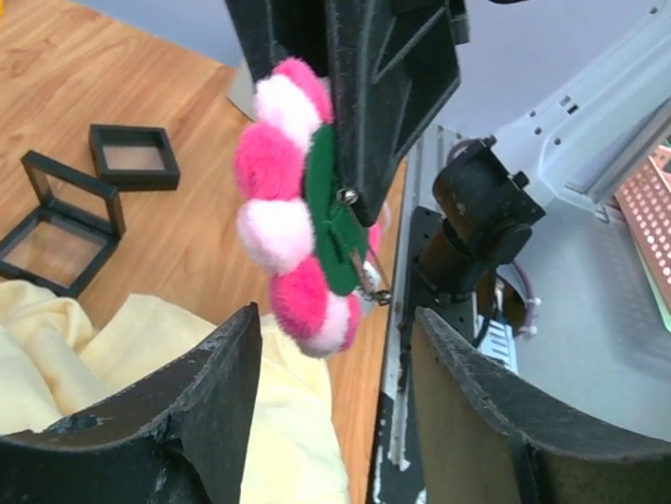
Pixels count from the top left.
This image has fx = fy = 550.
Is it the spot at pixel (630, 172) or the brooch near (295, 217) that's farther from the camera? spot at pixel (630, 172)
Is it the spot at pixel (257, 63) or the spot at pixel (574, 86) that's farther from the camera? spot at pixel (574, 86)
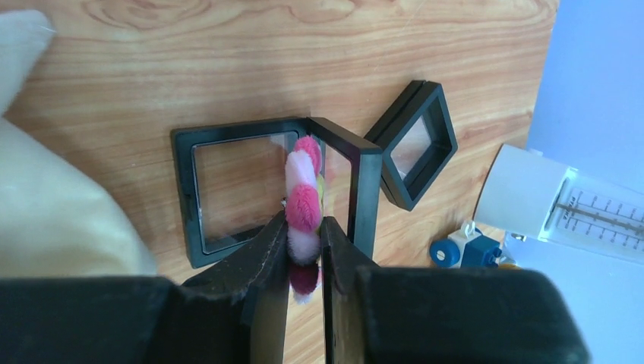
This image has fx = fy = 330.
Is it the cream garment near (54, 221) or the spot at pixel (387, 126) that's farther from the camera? spot at pixel (387, 126)
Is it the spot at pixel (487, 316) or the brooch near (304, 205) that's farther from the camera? brooch near (304, 205)
